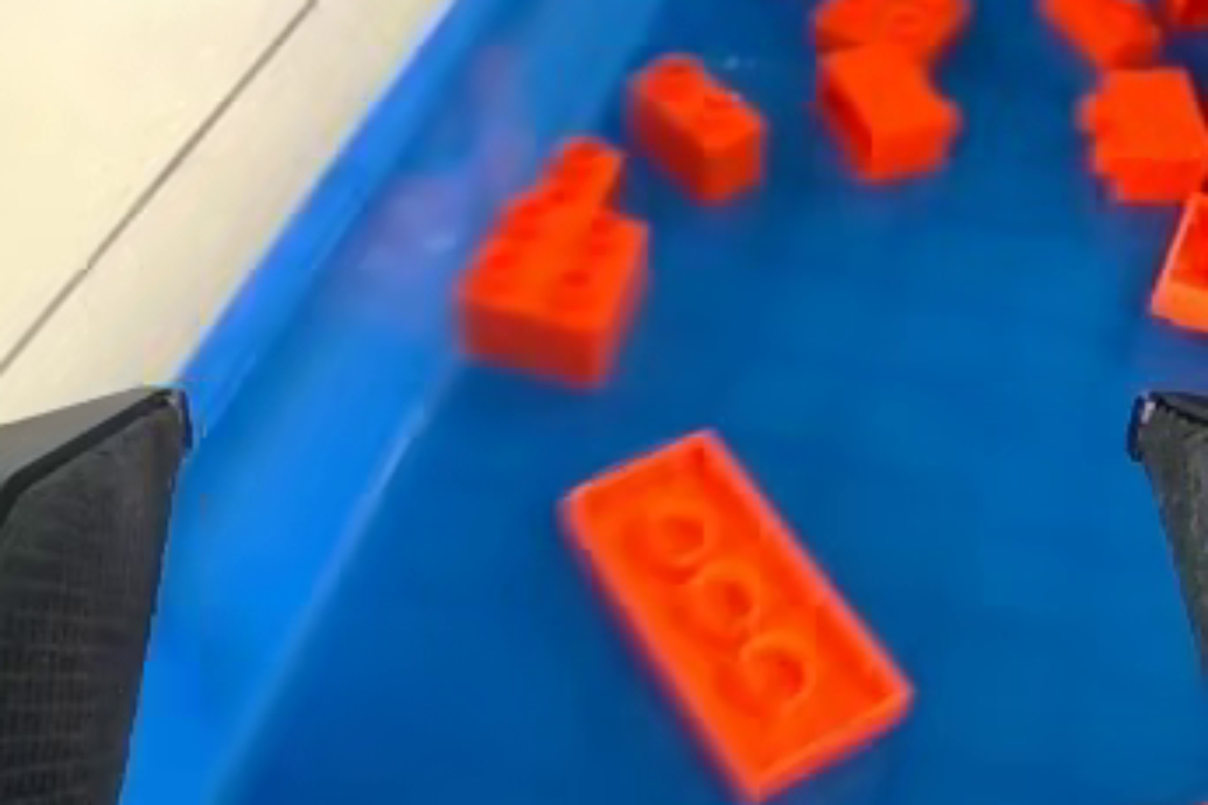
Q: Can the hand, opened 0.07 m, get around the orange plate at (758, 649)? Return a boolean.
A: True
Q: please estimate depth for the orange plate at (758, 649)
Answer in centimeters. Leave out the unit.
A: 21.3
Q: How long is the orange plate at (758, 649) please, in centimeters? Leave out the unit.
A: 5.9
